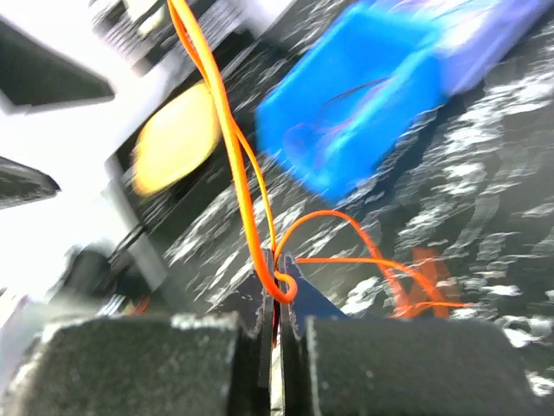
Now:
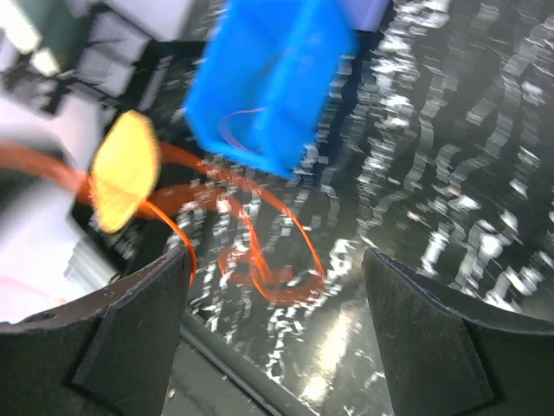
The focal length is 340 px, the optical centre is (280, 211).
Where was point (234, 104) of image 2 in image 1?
[305, 116]
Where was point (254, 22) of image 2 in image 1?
[351, 48]
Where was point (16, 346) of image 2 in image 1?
on the gripper
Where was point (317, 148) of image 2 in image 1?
[370, 186]
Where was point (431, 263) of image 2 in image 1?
hidden
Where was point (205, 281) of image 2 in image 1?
[220, 269]
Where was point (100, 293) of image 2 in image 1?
on the gripper
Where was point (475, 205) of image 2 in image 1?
[508, 296]
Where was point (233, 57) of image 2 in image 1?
[321, 74]
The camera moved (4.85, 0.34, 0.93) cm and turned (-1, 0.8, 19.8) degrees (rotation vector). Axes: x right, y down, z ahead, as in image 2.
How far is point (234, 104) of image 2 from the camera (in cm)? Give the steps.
Match in image 1: (305, 116)
Lens distortion: small
Without the rotation = (305, 116) rotated by (1, -0.8, -19.8) degrees = (266, 108)
Parallax in x = 266 − 234 = 32 px
Pixels from centre = 266 − 280 = -14 px
Depth = (focal length × move right − pixels from centre × move ahead) ÷ parallax = (340 × 4.85 − (-14) × 0.93) ÷ 32 = (1649 − (-13.02)) ÷ 32 = 1662.02 ÷ 32 = 51.9 cm
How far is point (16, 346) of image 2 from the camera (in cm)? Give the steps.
Match in image 1: it moves with the camera, so can't triangulate
Estimated depth ≈ 5.0 cm
